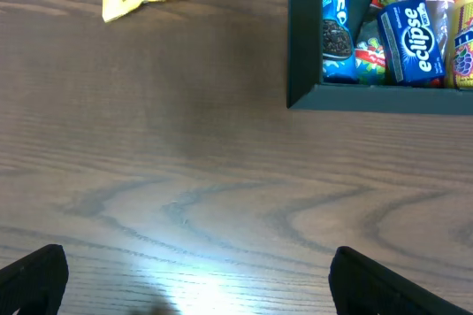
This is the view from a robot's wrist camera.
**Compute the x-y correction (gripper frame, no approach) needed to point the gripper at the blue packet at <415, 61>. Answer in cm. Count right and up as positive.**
+20.0, +3.9

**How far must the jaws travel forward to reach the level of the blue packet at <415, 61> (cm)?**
20.1

